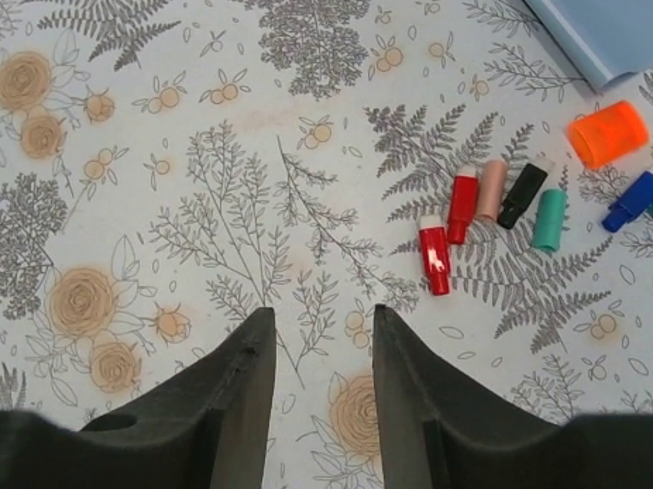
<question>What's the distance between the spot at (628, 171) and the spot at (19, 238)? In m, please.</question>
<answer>0.338 metres.</answer>
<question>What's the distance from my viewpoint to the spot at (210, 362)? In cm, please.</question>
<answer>10.2 centimetres.</answer>
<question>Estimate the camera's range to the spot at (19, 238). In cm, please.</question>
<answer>32.1 centimetres.</answer>
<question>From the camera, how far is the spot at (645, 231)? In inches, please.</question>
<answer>10.9 inches.</answer>
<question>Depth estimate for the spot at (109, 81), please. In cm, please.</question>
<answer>33.4 centimetres.</answer>
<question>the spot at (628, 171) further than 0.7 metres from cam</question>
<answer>No.</answer>
